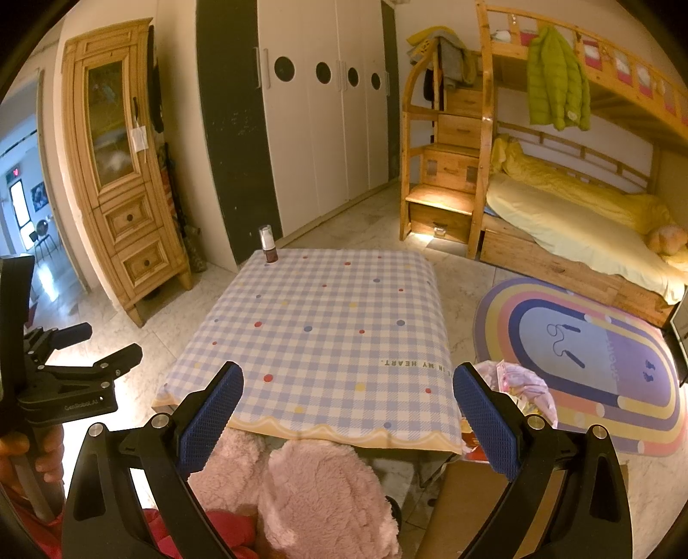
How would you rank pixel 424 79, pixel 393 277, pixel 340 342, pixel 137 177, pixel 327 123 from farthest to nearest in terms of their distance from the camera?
pixel 424 79 > pixel 327 123 > pixel 137 177 > pixel 393 277 > pixel 340 342

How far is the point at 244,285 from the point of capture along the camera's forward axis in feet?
1.91

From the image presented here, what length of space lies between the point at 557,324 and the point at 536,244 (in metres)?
0.44

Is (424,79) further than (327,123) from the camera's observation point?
Yes

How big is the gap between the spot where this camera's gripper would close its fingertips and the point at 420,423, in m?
0.24

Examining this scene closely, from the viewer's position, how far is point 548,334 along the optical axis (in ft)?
2.96

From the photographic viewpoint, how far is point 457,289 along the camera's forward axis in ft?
3.94

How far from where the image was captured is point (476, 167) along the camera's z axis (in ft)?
4.59

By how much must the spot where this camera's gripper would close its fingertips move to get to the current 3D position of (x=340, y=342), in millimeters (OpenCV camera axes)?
(-12, 44, 299)

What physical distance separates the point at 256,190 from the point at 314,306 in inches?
42.25

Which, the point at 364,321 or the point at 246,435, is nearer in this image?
the point at 246,435

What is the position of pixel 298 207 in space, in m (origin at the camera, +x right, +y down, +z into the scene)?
(-0.315, -0.550, 1.630)

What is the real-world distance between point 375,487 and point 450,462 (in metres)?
0.16

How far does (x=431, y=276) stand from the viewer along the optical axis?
60.7cm

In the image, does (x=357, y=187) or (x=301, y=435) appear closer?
(x=301, y=435)

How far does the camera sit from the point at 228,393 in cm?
9.4

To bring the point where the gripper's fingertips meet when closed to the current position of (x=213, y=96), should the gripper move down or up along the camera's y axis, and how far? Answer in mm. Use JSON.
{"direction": "up", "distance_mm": 930}

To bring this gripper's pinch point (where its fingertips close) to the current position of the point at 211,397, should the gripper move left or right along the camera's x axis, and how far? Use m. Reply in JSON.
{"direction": "left", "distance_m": 0.050}

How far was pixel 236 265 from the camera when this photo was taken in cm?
136.7

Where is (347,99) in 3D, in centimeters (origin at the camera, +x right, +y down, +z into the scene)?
(0.1, -145.3, 161.5)

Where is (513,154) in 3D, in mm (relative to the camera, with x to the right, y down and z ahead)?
(1319, -1101, 1597)

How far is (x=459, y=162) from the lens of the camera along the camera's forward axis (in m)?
1.44

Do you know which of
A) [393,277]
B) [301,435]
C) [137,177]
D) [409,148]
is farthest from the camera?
[409,148]

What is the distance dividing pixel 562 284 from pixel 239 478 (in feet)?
5.29

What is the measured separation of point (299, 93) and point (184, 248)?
1.15 metres

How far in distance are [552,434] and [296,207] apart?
1713 millimetres

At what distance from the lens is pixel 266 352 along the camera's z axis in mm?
417
